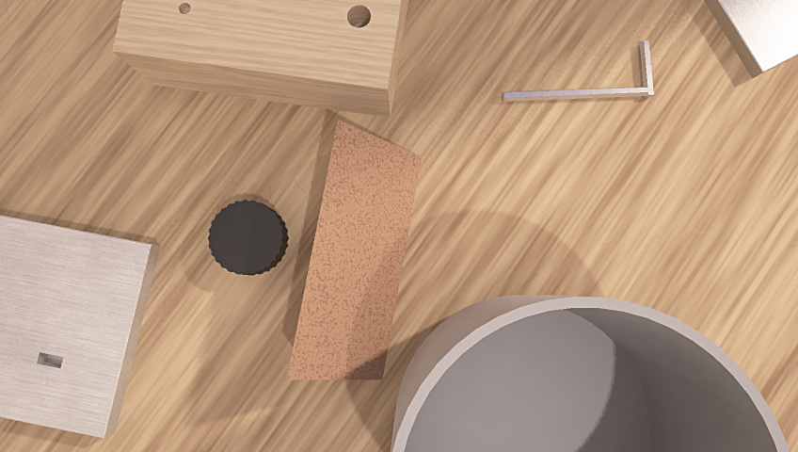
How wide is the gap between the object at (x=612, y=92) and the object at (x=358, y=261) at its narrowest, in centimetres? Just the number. 5.1
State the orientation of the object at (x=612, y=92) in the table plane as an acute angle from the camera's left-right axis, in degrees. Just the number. 2
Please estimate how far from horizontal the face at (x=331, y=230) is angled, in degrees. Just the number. 47
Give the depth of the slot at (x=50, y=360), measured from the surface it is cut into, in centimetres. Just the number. 0.7
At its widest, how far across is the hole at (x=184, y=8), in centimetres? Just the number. 0.6
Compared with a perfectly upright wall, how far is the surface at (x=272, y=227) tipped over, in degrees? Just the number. 90
